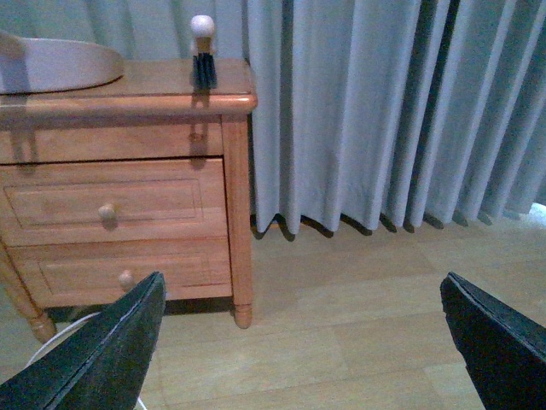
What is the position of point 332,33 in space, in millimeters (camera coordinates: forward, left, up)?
(792, -140, 412)

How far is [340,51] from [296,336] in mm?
675

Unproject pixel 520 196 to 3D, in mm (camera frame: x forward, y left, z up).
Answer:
(1043, -770, 41)

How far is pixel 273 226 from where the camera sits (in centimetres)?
118.5

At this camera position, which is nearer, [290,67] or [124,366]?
[124,366]

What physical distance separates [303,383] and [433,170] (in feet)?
2.329

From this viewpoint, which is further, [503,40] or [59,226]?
[503,40]

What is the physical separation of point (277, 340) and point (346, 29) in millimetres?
728

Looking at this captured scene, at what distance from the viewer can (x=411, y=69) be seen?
830mm

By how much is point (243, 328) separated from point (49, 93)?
59.2 cm

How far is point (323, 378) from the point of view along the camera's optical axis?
27.21 inches

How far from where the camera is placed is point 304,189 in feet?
3.211

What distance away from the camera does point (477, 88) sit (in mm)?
845

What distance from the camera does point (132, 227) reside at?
0.585 metres

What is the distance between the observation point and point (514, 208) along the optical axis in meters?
1.074

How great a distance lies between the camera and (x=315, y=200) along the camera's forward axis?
99.6 cm

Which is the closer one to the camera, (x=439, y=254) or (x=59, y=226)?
(x=59, y=226)

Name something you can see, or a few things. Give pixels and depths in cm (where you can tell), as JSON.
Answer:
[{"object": "dustpan", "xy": [60, 65]}, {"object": "brush", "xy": [203, 53], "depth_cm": 58.8}]
